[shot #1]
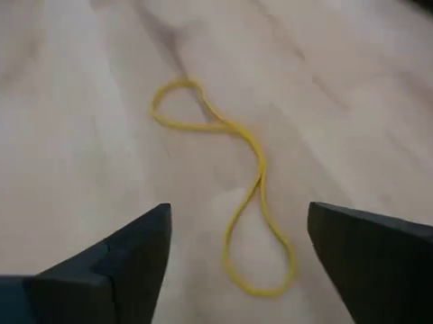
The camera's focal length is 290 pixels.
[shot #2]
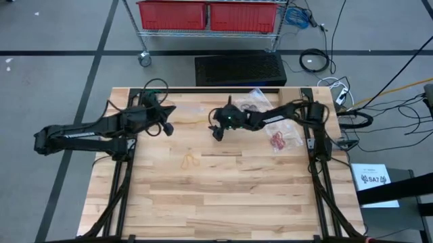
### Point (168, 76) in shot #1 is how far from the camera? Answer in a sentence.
Measured from the camera, point (168, 76) in shot #1 is 20.5 cm away.

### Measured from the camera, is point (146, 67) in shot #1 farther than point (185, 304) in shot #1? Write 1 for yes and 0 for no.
1

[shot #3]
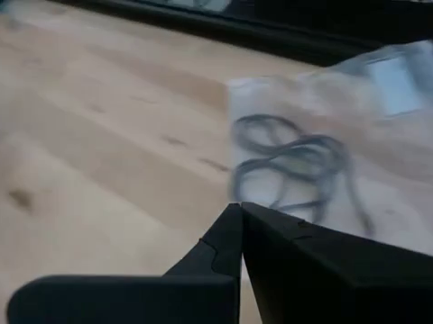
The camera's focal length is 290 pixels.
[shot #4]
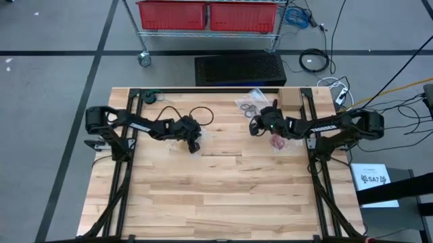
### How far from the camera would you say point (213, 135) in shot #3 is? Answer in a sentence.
Looking through the camera, point (213, 135) in shot #3 is about 22.5 cm away.

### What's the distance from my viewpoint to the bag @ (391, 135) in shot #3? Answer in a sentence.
The picture puts the bag @ (391, 135) in shot #3 at a depth of 19.5 cm.

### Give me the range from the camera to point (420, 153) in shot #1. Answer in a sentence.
From the lens, point (420, 153) in shot #1 is about 15.3 cm away.

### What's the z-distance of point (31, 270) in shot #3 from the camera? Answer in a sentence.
The picture puts point (31, 270) in shot #3 at a depth of 18.2 cm.

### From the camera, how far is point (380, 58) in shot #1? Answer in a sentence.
Seen from the camera, point (380, 58) in shot #1 lies at a depth of 19.6 cm.

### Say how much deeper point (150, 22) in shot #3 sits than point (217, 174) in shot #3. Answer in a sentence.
With point (217, 174) in shot #3 set to zero depth, point (150, 22) in shot #3 sits at 13.2 cm.

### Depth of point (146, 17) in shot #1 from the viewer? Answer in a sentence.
The distance between the lens and point (146, 17) in shot #1 is 24.9 cm.

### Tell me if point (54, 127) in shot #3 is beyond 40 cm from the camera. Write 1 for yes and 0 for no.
0

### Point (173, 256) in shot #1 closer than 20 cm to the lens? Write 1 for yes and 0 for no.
1

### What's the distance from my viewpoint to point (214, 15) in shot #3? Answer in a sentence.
Relative to the camera, point (214, 15) in shot #3 sits at a depth of 30.0 cm.

